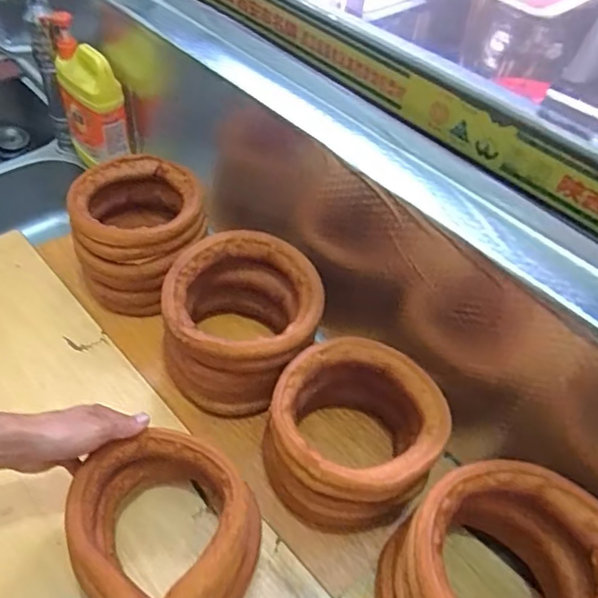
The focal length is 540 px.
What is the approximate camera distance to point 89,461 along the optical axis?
53.6cm

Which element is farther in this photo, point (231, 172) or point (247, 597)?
point (231, 172)

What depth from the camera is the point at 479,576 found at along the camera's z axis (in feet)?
2.10

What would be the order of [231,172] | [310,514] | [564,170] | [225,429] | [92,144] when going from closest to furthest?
1. [564,170]
2. [310,514]
3. [225,429]
4. [231,172]
5. [92,144]

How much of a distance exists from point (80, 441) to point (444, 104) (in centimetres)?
51.8

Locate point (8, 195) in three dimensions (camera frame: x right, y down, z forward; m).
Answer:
(-0.642, -0.227, 1.137)

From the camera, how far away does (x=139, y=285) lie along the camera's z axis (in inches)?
30.30

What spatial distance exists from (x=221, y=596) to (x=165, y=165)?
603 mm

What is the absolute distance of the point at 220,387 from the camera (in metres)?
0.67

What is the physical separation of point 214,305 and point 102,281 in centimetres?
17.1

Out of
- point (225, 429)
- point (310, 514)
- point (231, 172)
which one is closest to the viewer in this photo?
point (310, 514)

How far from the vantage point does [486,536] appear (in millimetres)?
655

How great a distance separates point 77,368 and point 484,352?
21.61 inches

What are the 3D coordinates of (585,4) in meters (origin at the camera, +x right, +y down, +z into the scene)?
(1.134, -1.184, 2.393)

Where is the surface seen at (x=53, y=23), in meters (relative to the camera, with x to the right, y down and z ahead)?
(-0.431, -0.479, 0.921)

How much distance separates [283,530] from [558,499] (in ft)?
0.96

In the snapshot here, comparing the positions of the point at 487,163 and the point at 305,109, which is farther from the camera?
the point at 305,109

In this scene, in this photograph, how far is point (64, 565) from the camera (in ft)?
1.89

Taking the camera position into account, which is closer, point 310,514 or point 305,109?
point 310,514

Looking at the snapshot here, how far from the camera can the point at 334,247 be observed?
0.74m

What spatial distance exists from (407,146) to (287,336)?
0.26m

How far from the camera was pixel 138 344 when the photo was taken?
83.2cm

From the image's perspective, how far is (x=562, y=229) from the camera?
0.55m
